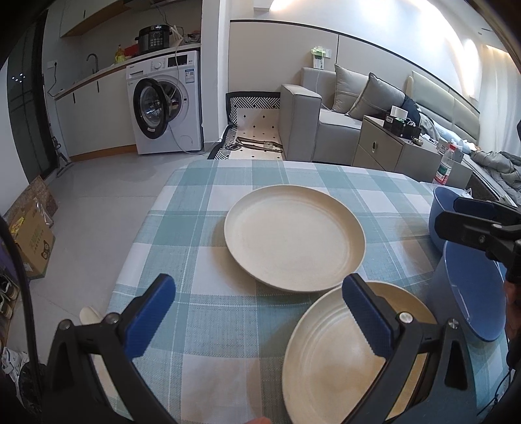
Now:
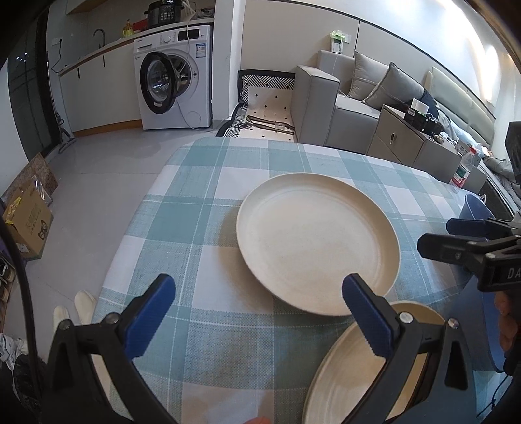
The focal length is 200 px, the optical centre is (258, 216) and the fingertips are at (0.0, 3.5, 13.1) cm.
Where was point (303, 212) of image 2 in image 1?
[280, 216]
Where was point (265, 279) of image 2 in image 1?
[250, 269]
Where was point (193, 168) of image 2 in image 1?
[189, 187]
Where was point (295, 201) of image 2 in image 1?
[273, 208]
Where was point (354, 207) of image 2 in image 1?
[325, 210]
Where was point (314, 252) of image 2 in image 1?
[290, 247]
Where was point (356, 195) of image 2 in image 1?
[327, 200]
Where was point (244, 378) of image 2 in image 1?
[233, 348]
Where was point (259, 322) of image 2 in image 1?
[245, 302]
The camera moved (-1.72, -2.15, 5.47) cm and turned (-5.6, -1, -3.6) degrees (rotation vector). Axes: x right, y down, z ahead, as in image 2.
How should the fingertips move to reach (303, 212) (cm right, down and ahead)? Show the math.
Match in image 1: (280, 216)
Lens distortion: small
Corrected for the turn = (280, 216) rotated by (5.6, 1, 3.6) degrees = (284, 198)
Disparity in x = 284 − 303 = -19 px
Pixels from centre = 284 − 258 = 26 px
Depth = (focal length × move right − pixels from centre × move ahead) / disparity = (200 × (-1.72) − 26 × 5.47) / (-19) = (-344 − 142.22) / (-19) = -486.22 / (-19) = 25.6 cm
Right of the camera = (x − centre x) × depth / focal length = (303 − 258) × 25.6 / 200 = 5.8 cm
Down from the camera = (y − centre y) × depth / focal length = (212 − 216) × 25.6 / 200 = -0.5 cm
Offset = (right, down, depth) − fingertips = (5.8, -0.5, 25.6) − (0.0, 3.5, 13.1) = (5.8, -4.0, 12.5) cm
Between the fingers? no
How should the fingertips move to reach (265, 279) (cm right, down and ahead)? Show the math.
Match in image 1: (250, 269)
Lens distortion: small
Corrected for the turn = (250, 269) rotated by (5.6, 1, 3.6) degrees = (251, 248)
Disparity in y = 248 − 279 = -31 px
Pixels from centre = 248 − 216 = 32 px
Depth = (focal length × move down − pixels from centre × move ahead) / disparity = (200 × (-2.15) − 32 × 5.47) / (-31) = (-430 − 175.04) / (-31) = -605.04 / (-31) = 19.5 cm
Right of the camera ≈ 0.7 cm
Down from the camera ≈ 6.4 cm
Offset = (right, down, depth) − fingertips = (0.7, 6.4, 19.5) − (0.0, 3.5, 13.1) = (0.7, 2.9, 6.4) cm
Between the fingers? no
